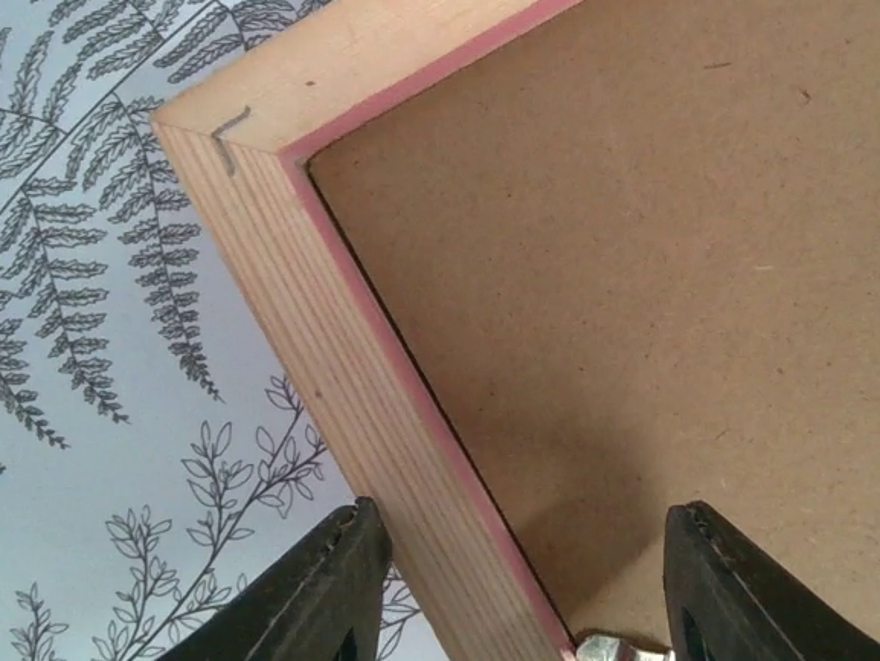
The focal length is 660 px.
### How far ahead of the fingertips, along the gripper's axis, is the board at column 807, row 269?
About 31 millimeters along the axis.

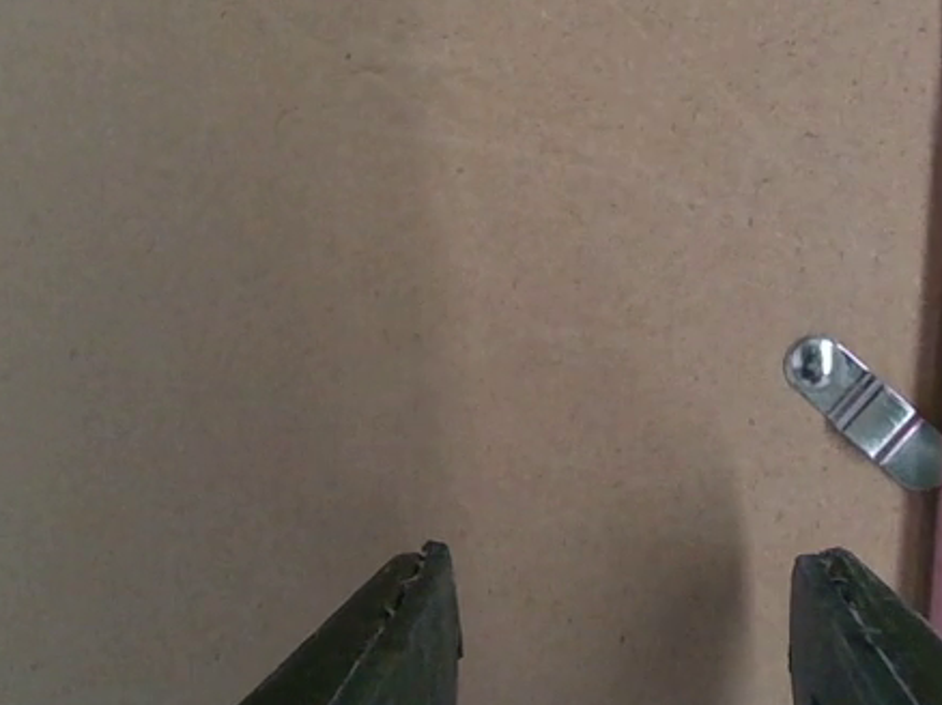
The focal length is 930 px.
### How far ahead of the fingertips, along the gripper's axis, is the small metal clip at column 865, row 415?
About 22 millimeters along the axis.

